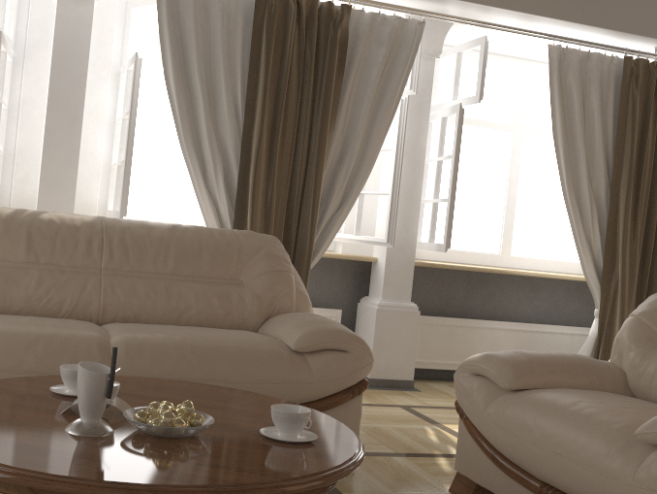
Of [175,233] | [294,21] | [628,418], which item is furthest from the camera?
[294,21]

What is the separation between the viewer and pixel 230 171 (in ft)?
15.4

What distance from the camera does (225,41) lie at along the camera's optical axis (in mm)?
4582

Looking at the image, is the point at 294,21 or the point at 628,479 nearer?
the point at 628,479

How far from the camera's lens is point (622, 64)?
18.0ft

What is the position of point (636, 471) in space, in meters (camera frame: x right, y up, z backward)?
(0.82, -0.60, -2.37)

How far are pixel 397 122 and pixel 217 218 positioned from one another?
1.30m

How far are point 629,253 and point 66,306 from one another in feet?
11.6

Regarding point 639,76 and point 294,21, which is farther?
point 639,76

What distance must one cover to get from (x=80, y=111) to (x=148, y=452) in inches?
125

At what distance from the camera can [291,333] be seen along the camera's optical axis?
137 inches

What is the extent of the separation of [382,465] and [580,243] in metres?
2.51

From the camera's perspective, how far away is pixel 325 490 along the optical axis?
205 cm

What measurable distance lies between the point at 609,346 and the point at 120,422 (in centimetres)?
400

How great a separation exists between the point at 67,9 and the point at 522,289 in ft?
11.8

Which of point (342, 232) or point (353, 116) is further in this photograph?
point (342, 232)

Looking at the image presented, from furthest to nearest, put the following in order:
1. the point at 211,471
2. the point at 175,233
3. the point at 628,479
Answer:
the point at 175,233 → the point at 628,479 → the point at 211,471

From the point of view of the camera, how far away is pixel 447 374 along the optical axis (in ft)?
19.7

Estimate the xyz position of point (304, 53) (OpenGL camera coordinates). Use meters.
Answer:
(-0.13, 1.06, -4.71)

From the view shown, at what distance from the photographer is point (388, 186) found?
5451mm

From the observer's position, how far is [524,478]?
285 centimetres

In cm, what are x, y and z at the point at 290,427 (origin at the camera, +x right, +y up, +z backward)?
(-10, -46, -218)

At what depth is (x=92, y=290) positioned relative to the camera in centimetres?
358
